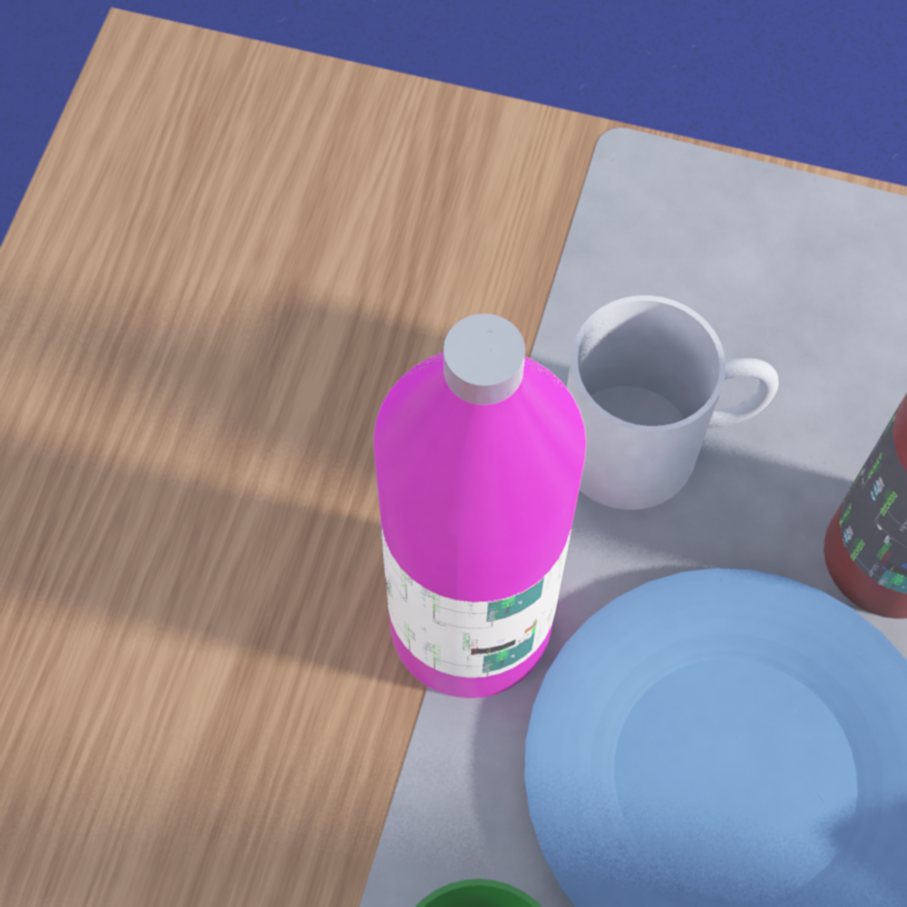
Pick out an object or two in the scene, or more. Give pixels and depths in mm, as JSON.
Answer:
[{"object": "mug", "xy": [652, 386], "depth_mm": 914}, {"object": "bottle", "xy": [476, 508], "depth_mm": 625}]

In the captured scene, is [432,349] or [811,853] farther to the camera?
[432,349]

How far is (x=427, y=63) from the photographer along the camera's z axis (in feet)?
6.579

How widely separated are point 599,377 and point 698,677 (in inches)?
7.07

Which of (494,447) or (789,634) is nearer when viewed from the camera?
(494,447)

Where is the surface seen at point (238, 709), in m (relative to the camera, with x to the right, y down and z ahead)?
(-0.115, 0.137, 0.843)

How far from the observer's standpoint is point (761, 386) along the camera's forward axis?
2.803ft

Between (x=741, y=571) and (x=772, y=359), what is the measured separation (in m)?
0.144

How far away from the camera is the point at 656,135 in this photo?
1000mm

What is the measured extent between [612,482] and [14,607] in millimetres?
335

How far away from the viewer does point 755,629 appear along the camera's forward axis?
0.853m

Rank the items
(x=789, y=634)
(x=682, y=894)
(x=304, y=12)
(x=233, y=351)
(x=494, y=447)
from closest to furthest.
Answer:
1. (x=494, y=447)
2. (x=682, y=894)
3. (x=789, y=634)
4. (x=233, y=351)
5. (x=304, y=12)

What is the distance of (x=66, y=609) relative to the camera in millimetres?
866

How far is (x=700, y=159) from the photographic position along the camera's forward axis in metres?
0.992

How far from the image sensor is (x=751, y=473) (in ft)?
2.960

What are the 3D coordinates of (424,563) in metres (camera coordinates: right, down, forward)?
(-0.012, 0.047, 0.678)

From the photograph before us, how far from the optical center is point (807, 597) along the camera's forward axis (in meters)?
0.855

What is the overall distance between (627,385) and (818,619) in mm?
175
